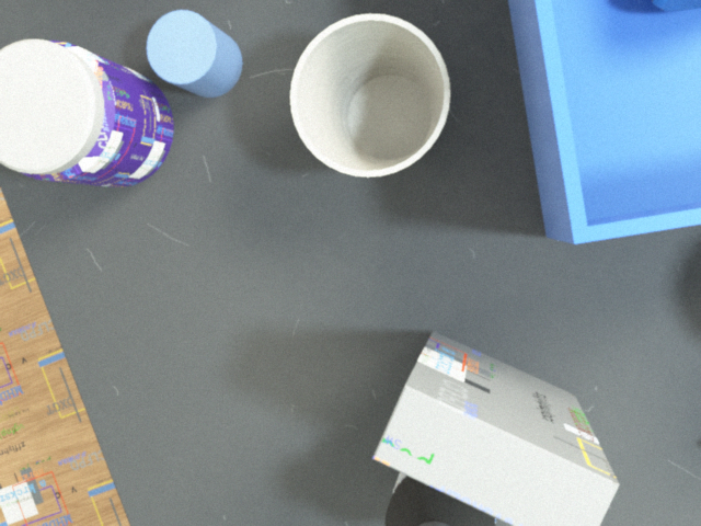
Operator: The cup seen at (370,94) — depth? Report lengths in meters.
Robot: around 0.525 m
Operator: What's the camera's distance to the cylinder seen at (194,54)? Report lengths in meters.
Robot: around 0.491 m
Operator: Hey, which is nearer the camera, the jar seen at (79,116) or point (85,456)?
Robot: the jar seen at (79,116)
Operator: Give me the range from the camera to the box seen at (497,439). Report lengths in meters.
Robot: around 0.346 m
